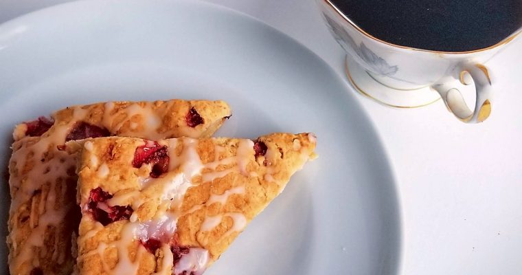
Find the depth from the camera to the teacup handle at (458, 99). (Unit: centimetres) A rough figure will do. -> roughly 34 centimetres
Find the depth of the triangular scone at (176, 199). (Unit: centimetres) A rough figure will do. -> roughly 32 centimetres
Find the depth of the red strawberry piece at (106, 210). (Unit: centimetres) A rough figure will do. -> roughly 31 centimetres
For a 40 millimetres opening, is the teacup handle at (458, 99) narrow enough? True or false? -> true
